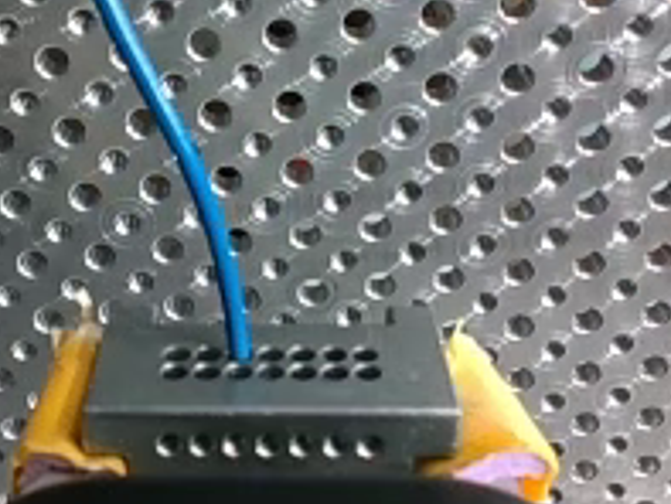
Camera-to-surface at (x=355, y=11) range?
Answer: about 26.6cm
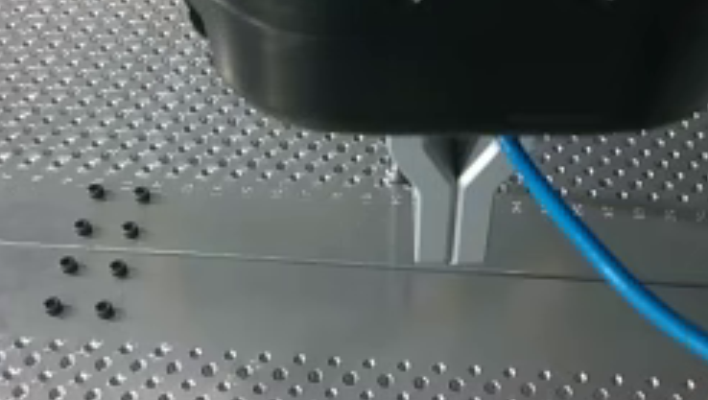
Camera-to-perforated table located at (x=53, y=47) range?
Answer: about 68.0cm
